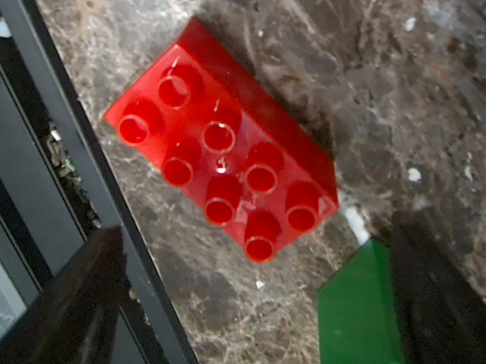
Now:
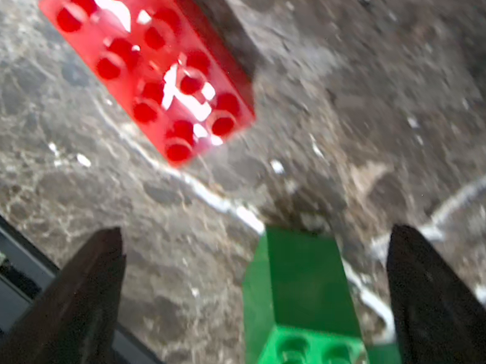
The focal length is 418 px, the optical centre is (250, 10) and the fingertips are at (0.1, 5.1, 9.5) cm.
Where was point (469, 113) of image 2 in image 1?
out of view
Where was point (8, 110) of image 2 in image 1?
[147, 4]
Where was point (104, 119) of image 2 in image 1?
[247, 51]
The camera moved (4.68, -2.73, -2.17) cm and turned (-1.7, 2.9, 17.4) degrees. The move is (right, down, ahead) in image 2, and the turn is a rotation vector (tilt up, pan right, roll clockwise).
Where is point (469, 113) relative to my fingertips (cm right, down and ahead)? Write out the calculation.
In image 1: out of view, so can't triangulate
Depth: about 15.4 cm
Right of the camera: about 8.1 cm
Down from the camera: about 3.5 cm
Offset = (right, down, depth) - fingertips = (8.1, 3.5, 15.4) - (0.1, 5.1, 9.5) = (8.0, -1.6, 5.9) cm
Between the fingers? no
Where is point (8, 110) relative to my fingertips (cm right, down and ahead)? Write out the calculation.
In image 1: (147, 4)
Lens distortion: small
Without the rotation = (147, 4) rotated by (1.7, -2.9, -17.4) degrees = (126, 26)
Parallax in x = 126 - 8 = 118 px
Pixels from centre = 126 - 250 = -124 px
Depth = (focal length * move right - pixels from centre * move ahead) / parallax = (418 * 4.68 - (-124) * (-2.17)) / 118 = (1956.24 - 269.08) / 118 = 1687.16 / 118 = 14.3 cm
Right of the camera: about -8.3 cm
Down from the camera: about 3.2 cm
Offset = (right, down, depth) - fingertips = (-8.3, 3.2, 14.3) - (0.1, 5.1, 9.5) = (-8.4, -1.9, 4.8) cm
Between the fingers? no
